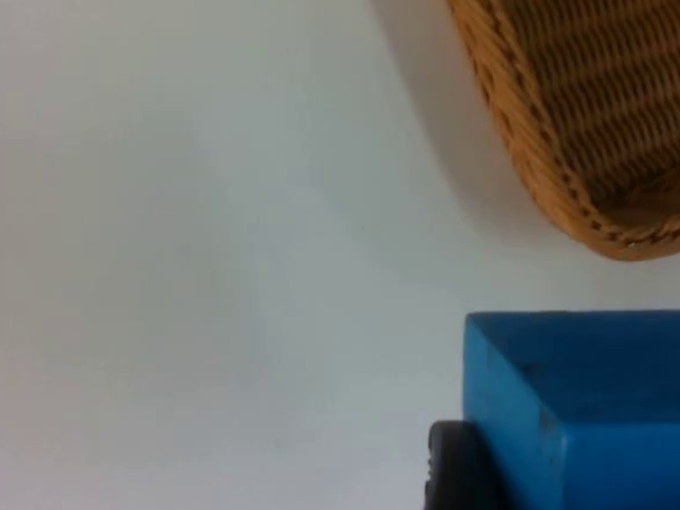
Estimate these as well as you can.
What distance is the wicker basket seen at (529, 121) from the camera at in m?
0.300
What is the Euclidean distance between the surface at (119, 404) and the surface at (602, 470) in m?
0.269
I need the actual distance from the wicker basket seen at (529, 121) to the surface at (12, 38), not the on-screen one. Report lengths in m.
0.234
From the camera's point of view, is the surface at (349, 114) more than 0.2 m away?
Yep
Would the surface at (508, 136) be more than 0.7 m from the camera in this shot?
Nope
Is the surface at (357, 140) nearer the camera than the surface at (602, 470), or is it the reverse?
surface at (602, 470)
